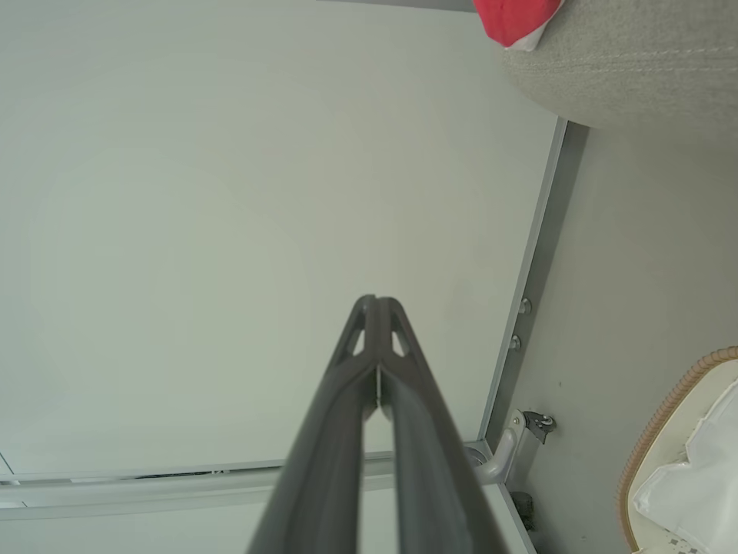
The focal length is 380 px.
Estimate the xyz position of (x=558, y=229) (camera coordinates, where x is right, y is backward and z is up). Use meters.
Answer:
(0.409, -0.821, 0.102)

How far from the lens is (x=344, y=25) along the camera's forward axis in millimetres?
580

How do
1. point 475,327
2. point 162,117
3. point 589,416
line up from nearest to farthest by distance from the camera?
point 162,117
point 589,416
point 475,327

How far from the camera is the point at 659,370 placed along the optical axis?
56.1cm

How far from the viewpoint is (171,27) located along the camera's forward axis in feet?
1.83

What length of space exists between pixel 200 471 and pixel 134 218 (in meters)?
0.71

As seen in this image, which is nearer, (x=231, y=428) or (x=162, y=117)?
(x=162, y=117)

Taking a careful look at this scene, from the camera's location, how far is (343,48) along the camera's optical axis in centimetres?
59.4

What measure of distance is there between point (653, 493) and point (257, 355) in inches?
28.65

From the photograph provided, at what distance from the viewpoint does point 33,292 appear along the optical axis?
0.70 m

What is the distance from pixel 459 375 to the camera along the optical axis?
3.028 ft

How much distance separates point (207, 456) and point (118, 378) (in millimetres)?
323

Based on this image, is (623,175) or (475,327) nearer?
(623,175)

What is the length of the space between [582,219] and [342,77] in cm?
52.7

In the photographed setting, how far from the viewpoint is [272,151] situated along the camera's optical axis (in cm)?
65.2

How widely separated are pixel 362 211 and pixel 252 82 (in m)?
0.27

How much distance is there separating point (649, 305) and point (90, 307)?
101.8 centimetres

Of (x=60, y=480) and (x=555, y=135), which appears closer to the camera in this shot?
(x=555, y=135)

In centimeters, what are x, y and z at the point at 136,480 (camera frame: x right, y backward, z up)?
(-61.8, -93.5, -53.8)

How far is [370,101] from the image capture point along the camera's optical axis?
63.0cm

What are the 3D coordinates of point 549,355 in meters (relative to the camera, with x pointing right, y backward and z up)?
(0.413, -0.851, -0.179)

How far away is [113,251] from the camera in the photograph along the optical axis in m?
0.70

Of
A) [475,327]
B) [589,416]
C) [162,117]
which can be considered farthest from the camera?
[475,327]
